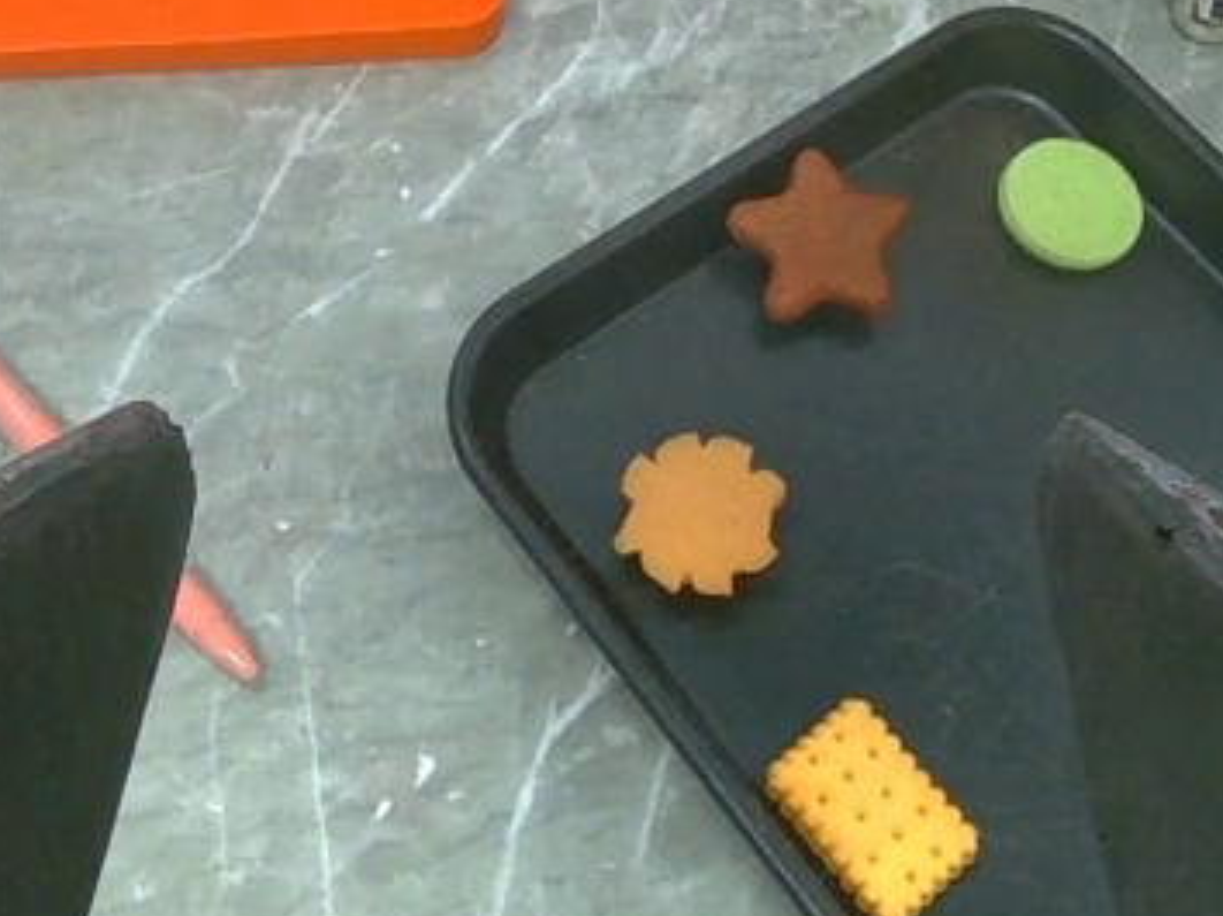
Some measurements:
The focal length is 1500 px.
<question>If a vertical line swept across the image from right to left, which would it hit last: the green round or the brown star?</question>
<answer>the brown star</answer>
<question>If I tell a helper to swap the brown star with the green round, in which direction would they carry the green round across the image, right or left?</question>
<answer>left</answer>
